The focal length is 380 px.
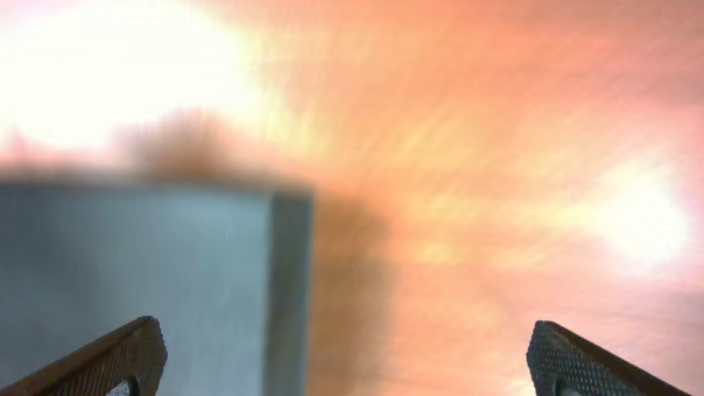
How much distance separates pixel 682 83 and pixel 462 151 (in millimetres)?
130

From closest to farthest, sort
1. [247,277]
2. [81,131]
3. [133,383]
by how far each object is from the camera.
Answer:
[133,383] → [247,277] → [81,131]

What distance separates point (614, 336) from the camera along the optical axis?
0.758ft

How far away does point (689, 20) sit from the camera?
0.718 feet

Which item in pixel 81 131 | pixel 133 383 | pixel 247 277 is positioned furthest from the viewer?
pixel 81 131

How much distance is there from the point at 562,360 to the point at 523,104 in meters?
0.187

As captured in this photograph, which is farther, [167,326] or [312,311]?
[312,311]

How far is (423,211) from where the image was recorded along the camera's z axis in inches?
9.59

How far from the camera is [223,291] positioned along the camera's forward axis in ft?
0.578

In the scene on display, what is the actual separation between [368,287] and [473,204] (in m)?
0.086

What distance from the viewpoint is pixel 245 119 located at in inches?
10.12

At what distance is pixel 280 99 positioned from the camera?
25.3 centimetres

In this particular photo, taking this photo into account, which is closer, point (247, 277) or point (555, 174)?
point (247, 277)

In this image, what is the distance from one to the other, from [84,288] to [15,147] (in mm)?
177

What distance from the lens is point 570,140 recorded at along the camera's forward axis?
0.230 m

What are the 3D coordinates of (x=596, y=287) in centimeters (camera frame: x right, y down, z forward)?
(15.0, 5.5, 23.1)

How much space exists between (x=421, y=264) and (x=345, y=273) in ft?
0.164

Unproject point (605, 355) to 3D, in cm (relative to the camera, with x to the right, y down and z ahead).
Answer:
(4.9, 3.0, 7.3)

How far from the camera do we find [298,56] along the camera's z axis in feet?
0.821

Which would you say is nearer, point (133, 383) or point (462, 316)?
point (133, 383)

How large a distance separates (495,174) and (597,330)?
0.375 feet

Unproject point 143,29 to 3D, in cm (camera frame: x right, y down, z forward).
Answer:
(-14.8, -12.0, 26.4)

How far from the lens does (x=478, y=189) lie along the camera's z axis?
238mm
